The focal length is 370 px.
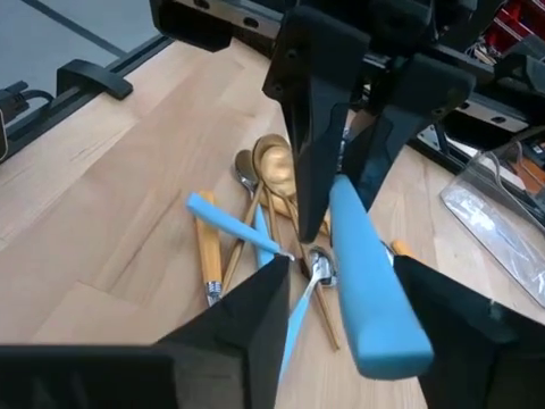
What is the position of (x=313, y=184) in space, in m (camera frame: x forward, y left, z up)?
(0.136, -0.016, 0.007)

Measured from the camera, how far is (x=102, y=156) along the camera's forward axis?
1.055ft

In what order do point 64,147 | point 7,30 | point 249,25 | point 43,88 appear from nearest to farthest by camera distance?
point 249,25, point 64,147, point 43,88, point 7,30

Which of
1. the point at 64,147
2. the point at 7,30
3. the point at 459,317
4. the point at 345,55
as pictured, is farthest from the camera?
the point at 7,30

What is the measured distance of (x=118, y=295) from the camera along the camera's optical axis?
0.251m

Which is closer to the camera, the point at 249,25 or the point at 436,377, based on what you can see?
the point at 436,377

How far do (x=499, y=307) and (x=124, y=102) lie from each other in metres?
0.382

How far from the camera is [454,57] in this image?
0.146m

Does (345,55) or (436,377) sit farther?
(345,55)

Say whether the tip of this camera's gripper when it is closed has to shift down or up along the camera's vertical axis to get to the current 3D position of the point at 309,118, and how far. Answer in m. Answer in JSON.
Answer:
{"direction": "up", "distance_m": 0.051}

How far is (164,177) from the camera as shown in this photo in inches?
13.19

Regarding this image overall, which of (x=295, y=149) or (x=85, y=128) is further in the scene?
(x=85, y=128)

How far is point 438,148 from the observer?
62.4 cm

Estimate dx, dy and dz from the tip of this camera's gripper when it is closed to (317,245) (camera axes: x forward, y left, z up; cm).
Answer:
(25.5, -2.4, -2.2)

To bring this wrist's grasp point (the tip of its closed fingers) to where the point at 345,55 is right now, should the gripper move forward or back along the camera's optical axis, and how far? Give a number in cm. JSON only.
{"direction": "forward", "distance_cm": 2.4}

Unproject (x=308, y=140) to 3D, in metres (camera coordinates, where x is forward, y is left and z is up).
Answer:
(0.139, -0.014, 0.024)

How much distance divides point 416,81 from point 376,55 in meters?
0.026

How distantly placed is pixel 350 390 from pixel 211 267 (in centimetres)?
14.3

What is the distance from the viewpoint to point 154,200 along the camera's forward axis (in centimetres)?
31.4

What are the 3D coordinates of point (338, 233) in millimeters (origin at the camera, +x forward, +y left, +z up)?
(106, -19, -8)

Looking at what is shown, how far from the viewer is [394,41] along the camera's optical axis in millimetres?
145

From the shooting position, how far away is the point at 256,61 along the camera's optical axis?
57.3cm

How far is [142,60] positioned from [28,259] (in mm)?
276

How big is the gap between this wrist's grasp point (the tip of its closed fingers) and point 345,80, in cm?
7.2

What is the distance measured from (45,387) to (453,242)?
0.529 meters

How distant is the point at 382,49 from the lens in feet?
0.495

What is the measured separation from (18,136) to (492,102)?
32.3 cm
